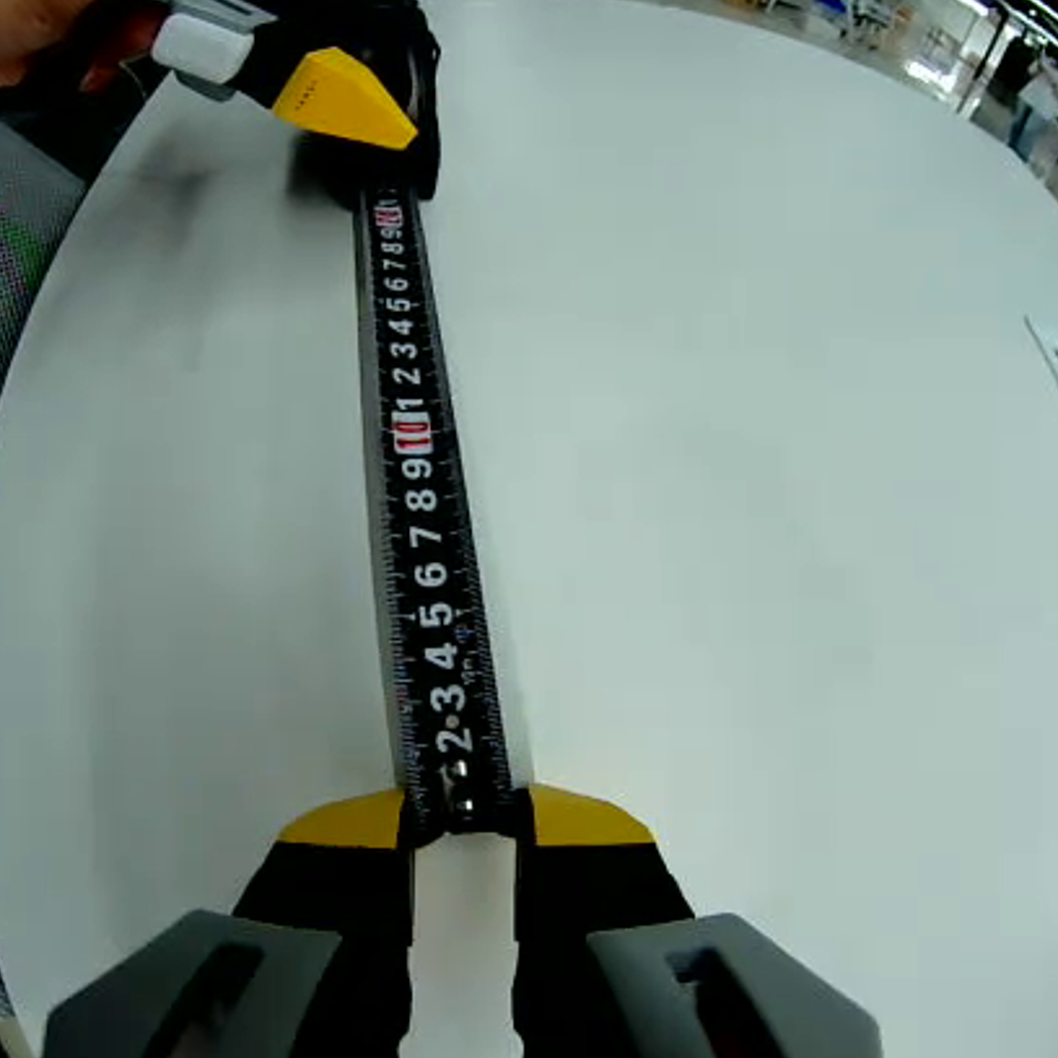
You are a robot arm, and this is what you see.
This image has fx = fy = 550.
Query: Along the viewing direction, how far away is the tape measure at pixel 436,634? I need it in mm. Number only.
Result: 118
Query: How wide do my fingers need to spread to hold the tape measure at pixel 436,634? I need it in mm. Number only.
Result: 23
